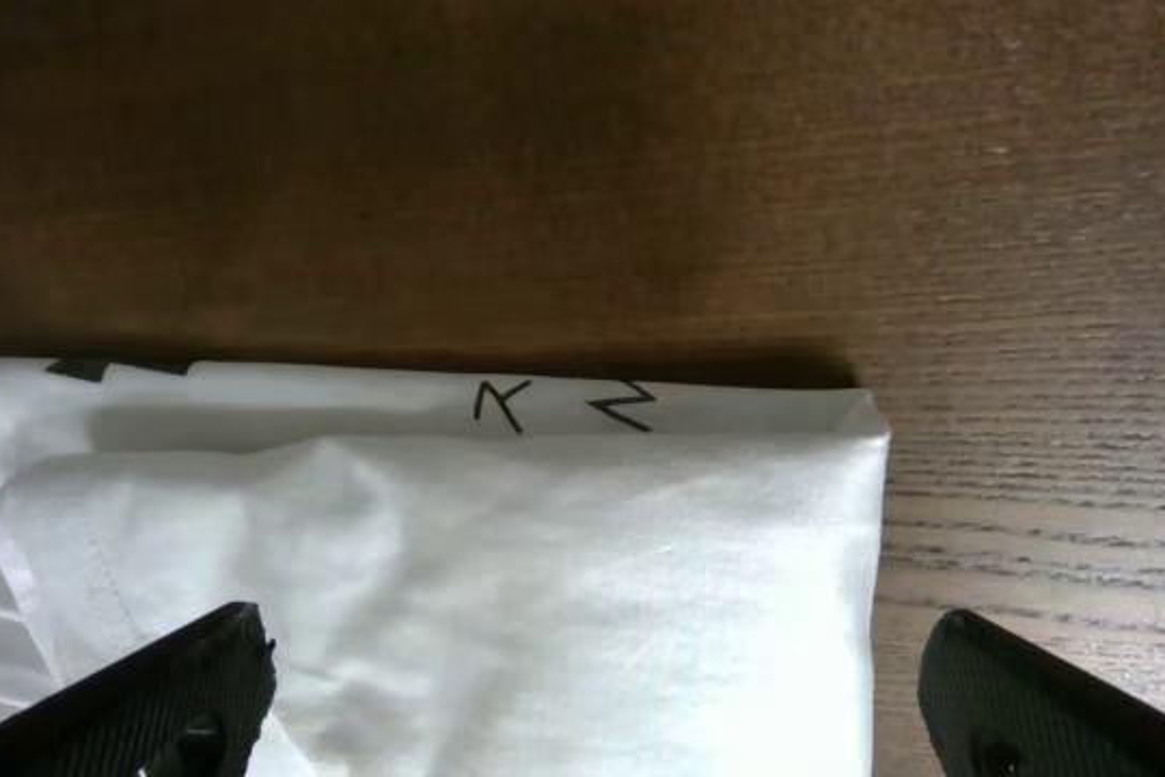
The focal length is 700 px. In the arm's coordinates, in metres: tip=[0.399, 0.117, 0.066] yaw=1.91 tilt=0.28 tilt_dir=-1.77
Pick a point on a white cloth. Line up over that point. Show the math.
White cloth: at (5, 413)
Where the gripper would land: (655, 494)
Offset right in the picture ≈ -0.189 m
Offset up in the picture ≈ -0.003 m
Picture right, in the arm's axes = (cos(yaw), sin(yaw)) = (cos(1.91), sin(1.91)) = (-0.333, 0.943)
Picture up, in the arm's axes = (-sin(yaw), cos(yaw)) = (-0.943, -0.333)
Move = offset right * picture right + offset up * picture up = -0.189 * (-0.333, 0.943) + (-0.003) * (-0.943, -0.333) = (0.066, -0.177) m
Goal = tip + move = (0.399, 0.117) + (0.066, -0.177) = (0.465, -0.060) m
Distance to move = sqrt(0.066^2 + (-0.177)^2) = 0.189 m
Lined up before the move (within 0.02 m)? 0.189 >= 0.02, so no
